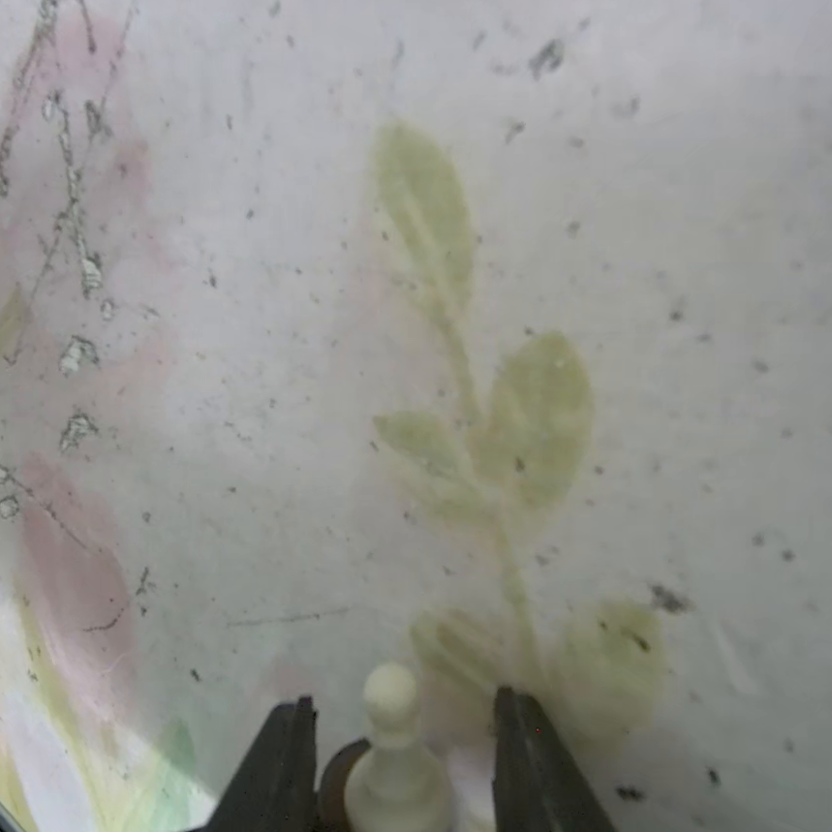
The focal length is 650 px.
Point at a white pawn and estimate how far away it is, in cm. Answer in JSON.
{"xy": [401, 808], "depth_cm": 10.0}
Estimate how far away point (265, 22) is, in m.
0.097
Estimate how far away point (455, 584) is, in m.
0.098
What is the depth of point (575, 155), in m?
0.074
